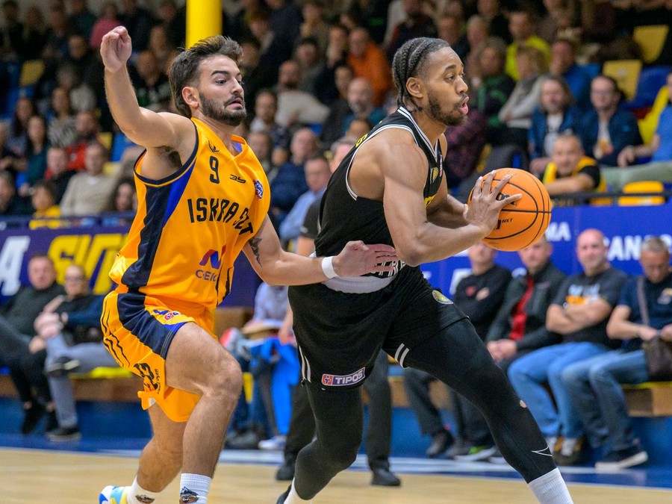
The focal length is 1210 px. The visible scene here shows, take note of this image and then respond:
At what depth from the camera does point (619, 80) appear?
1086cm

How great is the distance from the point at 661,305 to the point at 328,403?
403 cm

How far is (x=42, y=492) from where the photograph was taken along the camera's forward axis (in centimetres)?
648

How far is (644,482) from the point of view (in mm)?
6933

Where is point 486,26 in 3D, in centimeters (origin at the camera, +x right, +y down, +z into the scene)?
(140, -210, 1127)

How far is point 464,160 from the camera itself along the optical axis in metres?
10.1

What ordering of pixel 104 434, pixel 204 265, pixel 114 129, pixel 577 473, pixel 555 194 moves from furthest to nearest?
1. pixel 114 129
2. pixel 104 434
3. pixel 555 194
4. pixel 577 473
5. pixel 204 265

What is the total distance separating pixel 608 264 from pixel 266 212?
4.26 meters

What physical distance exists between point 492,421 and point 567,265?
465cm

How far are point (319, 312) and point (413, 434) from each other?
4526mm

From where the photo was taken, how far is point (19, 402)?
11029 mm

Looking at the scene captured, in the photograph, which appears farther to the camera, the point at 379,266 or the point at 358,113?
the point at 358,113

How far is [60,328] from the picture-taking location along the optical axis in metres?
10.2

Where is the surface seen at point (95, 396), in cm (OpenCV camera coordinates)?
(-208, 125, 1042)

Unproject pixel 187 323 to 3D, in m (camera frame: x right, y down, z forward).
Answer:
(-0.53, 0.25, 4.26)

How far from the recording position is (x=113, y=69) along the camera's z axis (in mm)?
3949

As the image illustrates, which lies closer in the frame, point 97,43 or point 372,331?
point 372,331

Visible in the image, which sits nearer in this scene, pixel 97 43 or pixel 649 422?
pixel 649 422

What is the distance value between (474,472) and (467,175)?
3.30 meters

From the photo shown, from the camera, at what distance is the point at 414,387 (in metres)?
8.40

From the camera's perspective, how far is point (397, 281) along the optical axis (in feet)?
15.1

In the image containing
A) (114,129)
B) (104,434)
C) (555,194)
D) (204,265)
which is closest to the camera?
(204,265)

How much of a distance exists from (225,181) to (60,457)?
467 centimetres
